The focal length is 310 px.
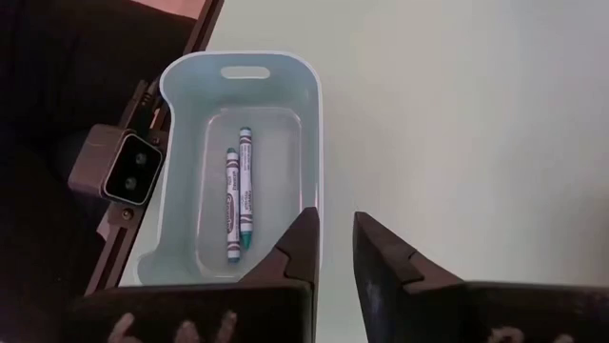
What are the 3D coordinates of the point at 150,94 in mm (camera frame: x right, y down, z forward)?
(-117, -58, 228)

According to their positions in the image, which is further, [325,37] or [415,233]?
[325,37]

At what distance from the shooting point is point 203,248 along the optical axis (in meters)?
0.23

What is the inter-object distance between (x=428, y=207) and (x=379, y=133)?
6.9cm

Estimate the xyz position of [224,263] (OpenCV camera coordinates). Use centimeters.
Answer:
(-6.1, 6.5, 22.2)

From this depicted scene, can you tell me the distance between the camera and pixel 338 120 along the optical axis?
0.832ft

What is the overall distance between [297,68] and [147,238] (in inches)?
6.59

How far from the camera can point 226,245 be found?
0.23 meters

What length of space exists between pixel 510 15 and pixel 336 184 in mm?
222

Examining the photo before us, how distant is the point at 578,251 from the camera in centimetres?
22.1

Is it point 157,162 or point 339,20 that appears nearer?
point 157,162

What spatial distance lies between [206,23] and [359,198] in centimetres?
21.2

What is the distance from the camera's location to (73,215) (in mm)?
260

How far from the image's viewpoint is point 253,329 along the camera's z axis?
38 mm

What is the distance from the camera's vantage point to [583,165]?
0.778ft

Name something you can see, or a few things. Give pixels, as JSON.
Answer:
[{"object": "clear tray", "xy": [309, 143]}]

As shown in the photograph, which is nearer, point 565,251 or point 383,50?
point 565,251

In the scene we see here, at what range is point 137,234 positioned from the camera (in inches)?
9.34
